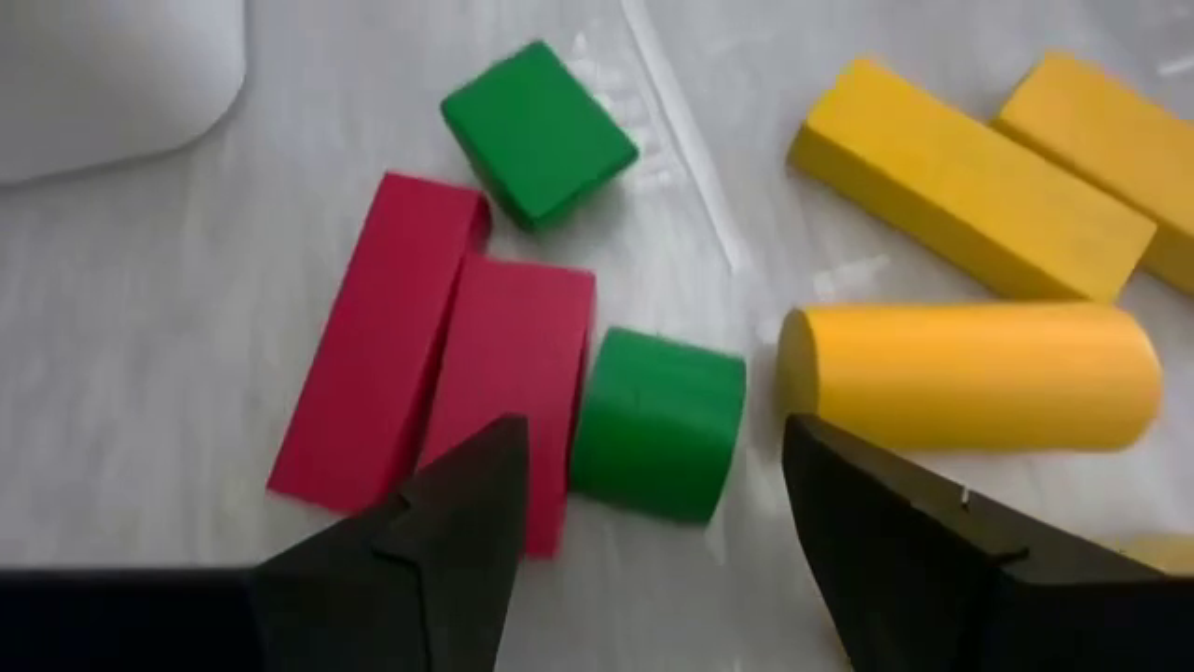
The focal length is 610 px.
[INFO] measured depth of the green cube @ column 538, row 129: 0.134 metres
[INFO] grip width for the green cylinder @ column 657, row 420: 0.030 metres
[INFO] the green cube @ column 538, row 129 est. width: 0.031 metres
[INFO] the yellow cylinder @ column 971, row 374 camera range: 0.109 metres
